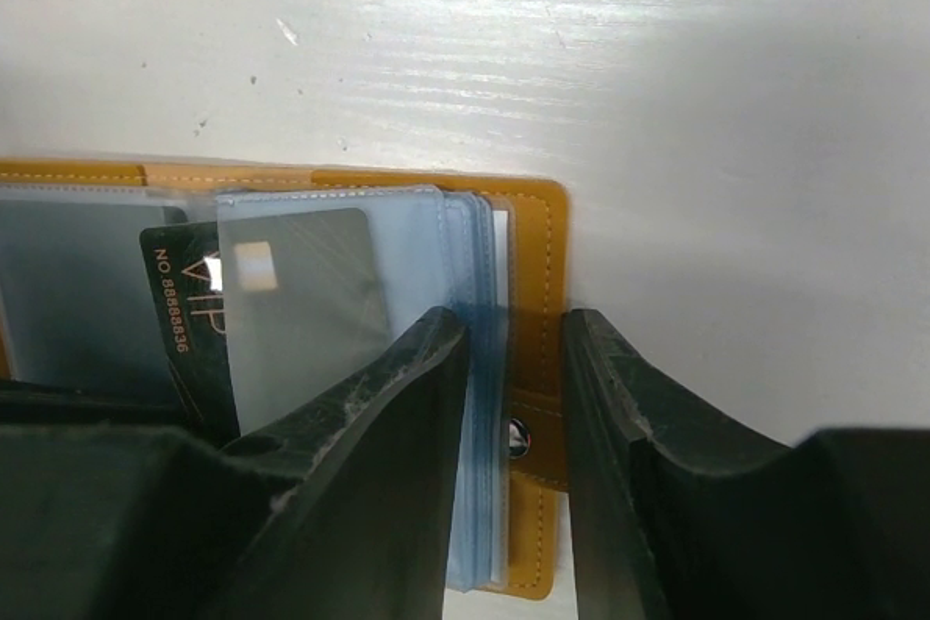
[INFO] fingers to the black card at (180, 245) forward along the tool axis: 0.02 m
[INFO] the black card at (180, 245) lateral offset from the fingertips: 0.08 m left
